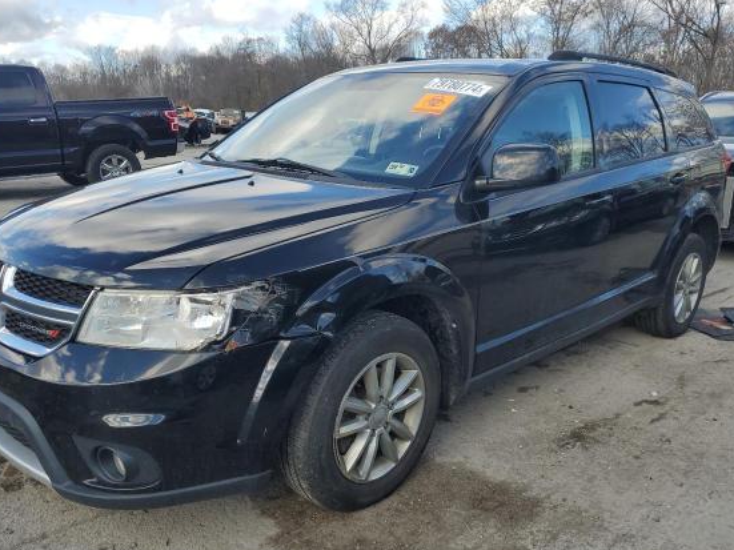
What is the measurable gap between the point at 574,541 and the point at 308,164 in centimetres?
202

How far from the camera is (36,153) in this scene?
36.3 feet

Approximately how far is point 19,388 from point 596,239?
289cm

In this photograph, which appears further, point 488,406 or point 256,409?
point 488,406

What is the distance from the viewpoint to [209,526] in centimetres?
273

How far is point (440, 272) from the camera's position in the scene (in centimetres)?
293

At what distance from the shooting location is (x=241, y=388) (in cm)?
231

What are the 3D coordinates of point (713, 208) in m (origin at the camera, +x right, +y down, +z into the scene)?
(2.50, -0.48, 5.11)

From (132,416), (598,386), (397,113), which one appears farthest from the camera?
(598,386)

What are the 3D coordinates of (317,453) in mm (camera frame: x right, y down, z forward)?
(-177, 643, 2535)

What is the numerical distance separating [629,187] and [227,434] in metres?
2.83

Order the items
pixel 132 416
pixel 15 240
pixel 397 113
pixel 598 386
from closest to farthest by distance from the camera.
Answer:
pixel 132 416 → pixel 15 240 → pixel 397 113 → pixel 598 386

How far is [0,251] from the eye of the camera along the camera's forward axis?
8.80ft

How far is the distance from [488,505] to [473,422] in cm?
77

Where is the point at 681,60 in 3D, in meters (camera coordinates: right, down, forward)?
(14.39, -9.81, 32.60)

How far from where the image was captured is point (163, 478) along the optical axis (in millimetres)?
2307

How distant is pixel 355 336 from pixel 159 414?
0.75 metres

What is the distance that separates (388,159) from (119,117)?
9620 millimetres

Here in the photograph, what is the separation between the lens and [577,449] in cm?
341

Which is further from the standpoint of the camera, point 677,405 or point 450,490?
point 677,405

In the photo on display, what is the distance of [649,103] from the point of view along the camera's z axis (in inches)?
179

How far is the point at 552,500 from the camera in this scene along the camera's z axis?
9.74ft
